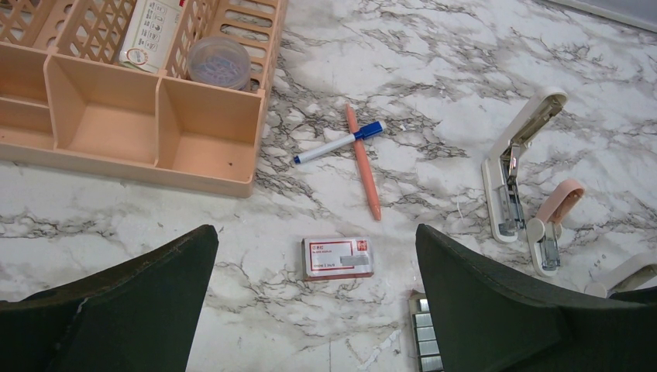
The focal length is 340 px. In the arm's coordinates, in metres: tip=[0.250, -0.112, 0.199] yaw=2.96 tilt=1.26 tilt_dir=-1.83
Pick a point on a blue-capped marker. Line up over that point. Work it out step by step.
Blue-capped marker: at (368, 131)
Spot straight below the gripper: (277, 282)
Offset right in the image ≈ 0.090 m
Offset up in the image ≈ 0.160 m
Image right, in the arm's axes = (cos(yaw), sin(yaw)) = (cos(2.96), sin(2.96)) = (-0.984, 0.181)
Image up, in the arm's axes = (-sin(yaw), cos(yaw)) = (-0.181, -0.984)
Move = offset right × image right + offset up × image up = 0.090 × (-0.984, 0.181) + 0.160 × (-0.181, -0.984) = (-0.118, -0.141) m
Goal = tip + move = (0.250, -0.112) + (-0.118, -0.141) = (0.132, -0.253) m
Length of the move = √((-0.118)² + (-0.141)²) = 0.184 m
Lined up before moving (within 0.02 m)? 0.184 ≥ 0.02, so no
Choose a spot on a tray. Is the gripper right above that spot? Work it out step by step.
Tray: at (99, 118)
Spot straight below the gripper: (277, 282)
Offset right in the image ≈ -0.174 m
Offset up in the image ≈ 0.140 m
Image right, in the arm's axes = (cos(yaw), sin(yaw)) = (cos(2.96), sin(2.96)) = (-0.984, 0.181)
Image up, in the arm's axes = (-sin(yaw), cos(yaw)) = (-0.181, -0.984)
Move = offset right × image right + offset up × image up = -0.174 × (-0.984, 0.181) + 0.140 × (-0.181, -0.984) = (0.146, -0.169) m
Goal = tip + move = (0.250, -0.112) + (0.146, -0.169) = (0.396, -0.281) m
Length of the move = √(0.146² + (-0.169)²) = 0.223 m
Lined up (within 0.02 m)? 0.223 ≥ 0.02, so no
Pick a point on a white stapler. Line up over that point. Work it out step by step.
White stapler: at (544, 106)
Spot straight below the gripper: (277, 282)
Offset right in the image ≈ 0.250 m
Offset up in the image ≈ 0.163 m
Image right, in the arm's axes = (cos(yaw), sin(yaw)) = (cos(2.96), sin(2.96)) = (-0.984, 0.181)
Image up, in the arm's axes = (-sin(yaw), cos(yaw)) = (-0.181, -0.984)
Move = offset right × image right + offset up × image up = 0.250 × (-0.984, 0.181) + 0.163 × (-0.181, -0.984) = (-0.276, -0.115) m
Goal = tip + move = (0.250, -0.112) + (-0.276, -0.115) = (-0.026, -0.227) m
Length of the move = √((-0.276)² + (-0.115)²) = 0.299 m
Lined up before moving (within 0.02 m)? 0.299 ≥ 0.02, so no
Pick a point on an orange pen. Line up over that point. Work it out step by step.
Orange pen: at (361, 155)
Spot straight below the gripper: (277, 282)
Offset right in the image ≈ 0.085 m
Offset up in the image ≈ 0.137 m
Image right, in the arm's axes = (cos(yaw), sin(yaw)) = (cos(2.96), sin(2.96)) = (-0.984, 0.181)
Image up, in the arm's axes = (-sin(yaw), cos(yaw)) = (-0.181, -0.984)
Move = offset right × image right + offset up × image up = 0.085 × (-0.984, 0.181) + 0.137 × (-0.181, -0.984) = (-0.108, -0.119) m
Goal = tip + move = (0.250, -0.112) + (-0.108, -0.119) = (0.142, -0.231) m
Length of the move = √((-0.108)² + (-0.119)²) = 0.161 m
Lined up before moving (within 0.02 m)? 0.161 ≥ 0.02, so no
